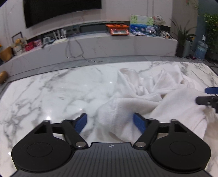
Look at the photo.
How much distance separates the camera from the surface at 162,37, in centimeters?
Roughly 124.7 cm from the viewpoint.
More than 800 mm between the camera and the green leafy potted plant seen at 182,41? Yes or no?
yes
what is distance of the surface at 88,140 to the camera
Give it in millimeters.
Close to 172 mm.
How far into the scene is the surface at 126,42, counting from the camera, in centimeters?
123.0 cm or so.
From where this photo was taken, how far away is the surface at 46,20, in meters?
Estimated at 0.959 m.
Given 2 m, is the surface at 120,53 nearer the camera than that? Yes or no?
yes
